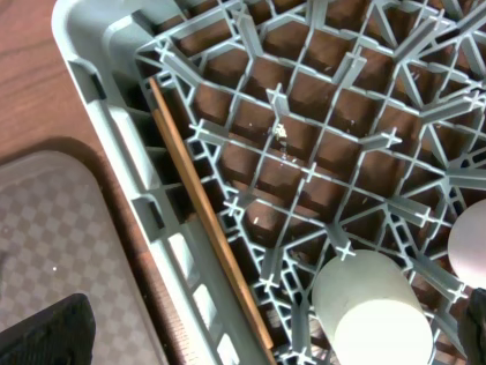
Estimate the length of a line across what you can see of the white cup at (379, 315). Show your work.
True size ≈ 6.0 cm
Opposite edges: (329, 341), (415, 298)
Apparent size = √((415 - 329)² + (341 - 298)²) = 96 px
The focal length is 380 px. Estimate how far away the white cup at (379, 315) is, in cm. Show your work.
Depth = focal length · true size / apparent size = 380 · 6.0 / 96 = 23.8 cm
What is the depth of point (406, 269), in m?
0.305
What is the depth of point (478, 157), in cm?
30.3
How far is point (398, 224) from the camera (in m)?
0.309
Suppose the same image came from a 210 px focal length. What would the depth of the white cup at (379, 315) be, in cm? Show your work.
Depth = focal length · true size / apparent size = 210 · 6.0 / 96 = 13.1 cm
